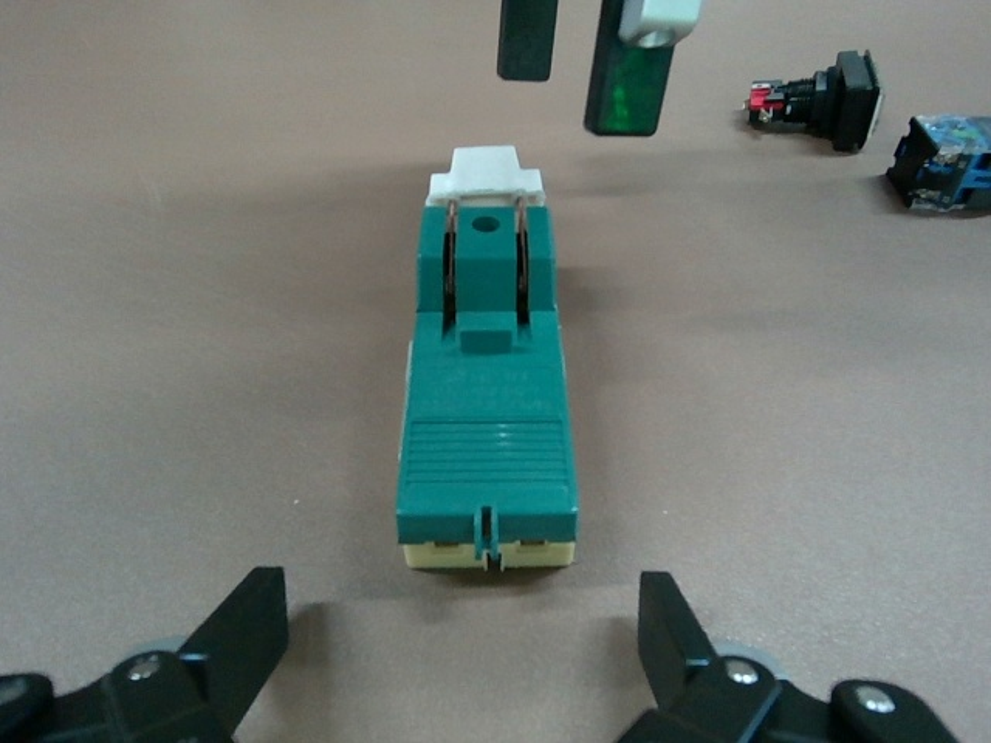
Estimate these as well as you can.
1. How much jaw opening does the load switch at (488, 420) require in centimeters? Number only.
4.4
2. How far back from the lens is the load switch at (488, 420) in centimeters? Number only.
15.6
